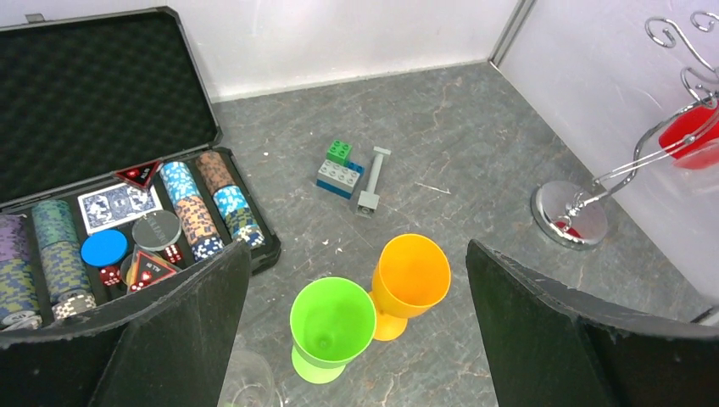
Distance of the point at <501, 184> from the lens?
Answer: 71.8 centimeters.
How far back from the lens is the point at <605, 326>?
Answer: 6.7 centimeters.
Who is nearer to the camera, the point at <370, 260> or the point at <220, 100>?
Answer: The point at <370, 260>.
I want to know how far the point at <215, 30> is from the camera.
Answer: 62.5 centimeters.
